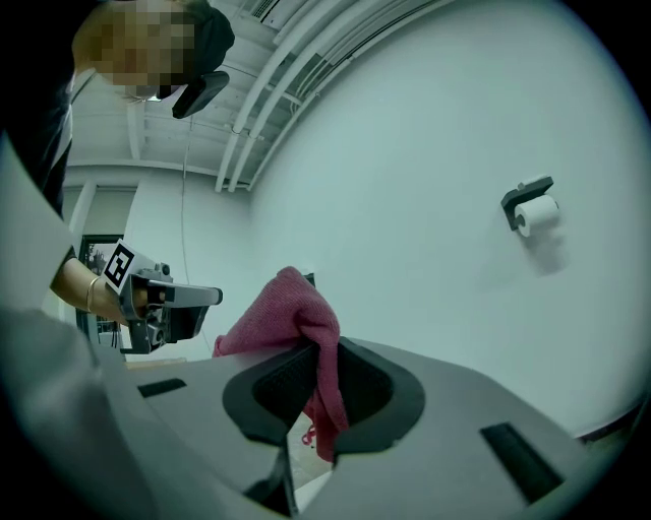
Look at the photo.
Would you say the spot at pixel x=319, y=199 is behind the spot at pixel x=195, y=167, depth-wise, from the camera's view?
no
Would you say the spot at pixel x=382, y=360 is behind the spot at pixel x=360, y=171, depth-wise, from the camera's view?
no
Would you say the spot at pixel x=234, y=276 is behind the spot at pixel x=383, y=287, depth-wise, from the camera's view?
yes
